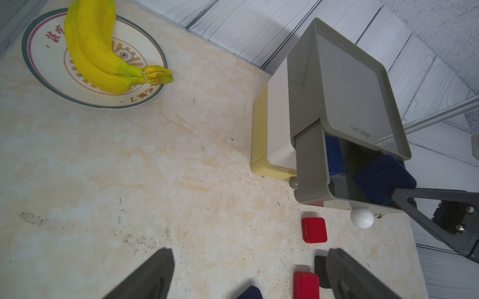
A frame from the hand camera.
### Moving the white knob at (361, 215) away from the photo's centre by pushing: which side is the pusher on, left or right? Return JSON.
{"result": "left"}

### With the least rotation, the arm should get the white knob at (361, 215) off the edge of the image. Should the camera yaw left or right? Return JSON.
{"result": "left"}

